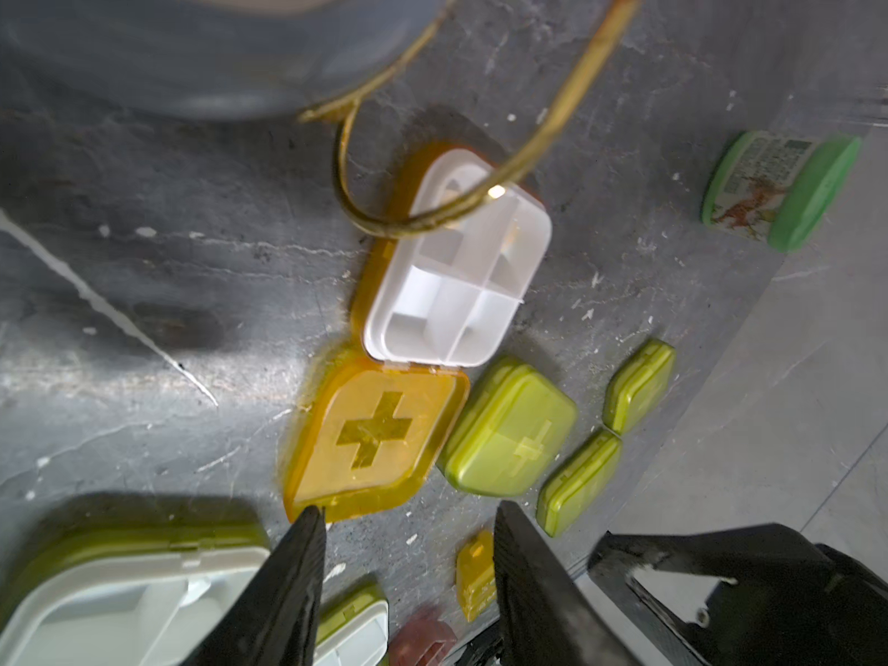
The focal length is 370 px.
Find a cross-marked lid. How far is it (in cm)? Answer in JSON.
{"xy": [519, 417], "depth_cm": 18.7}
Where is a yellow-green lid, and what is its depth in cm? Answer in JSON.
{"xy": [638, 387], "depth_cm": 30.0}
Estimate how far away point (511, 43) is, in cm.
11.5
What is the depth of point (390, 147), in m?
0.107
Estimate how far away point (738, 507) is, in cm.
57.6
